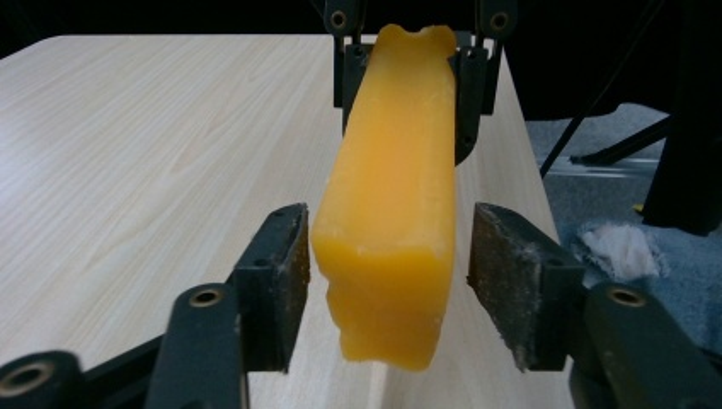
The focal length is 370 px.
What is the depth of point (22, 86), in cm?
39.2
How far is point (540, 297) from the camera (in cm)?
7.0
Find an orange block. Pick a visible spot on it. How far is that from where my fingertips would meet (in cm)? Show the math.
Where the fingertips would meet: at (392, 229), depth ≈ 11.4 cm
Orange block: at (392, 196), depth ≈ 9.4 cm
Forward = object depth − fingertip depth = 9.4 − 11.4 = -2.0 cm
Right of the fingertips ≈ -0.2 cm
Down from the fingertips ≈ -0.9 cm
Distance = √(forward² + right² + down²) = √((-2.0)² + (-0.2)² + (-0.9)²) = 2.2 cm
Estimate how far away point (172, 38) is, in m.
0.49
